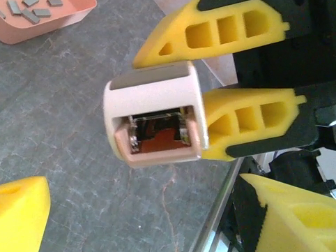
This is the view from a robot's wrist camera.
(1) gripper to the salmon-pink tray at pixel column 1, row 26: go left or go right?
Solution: Easy: left.
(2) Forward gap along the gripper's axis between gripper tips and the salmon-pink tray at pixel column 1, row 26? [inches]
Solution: 10.6 inches from the fingertips.
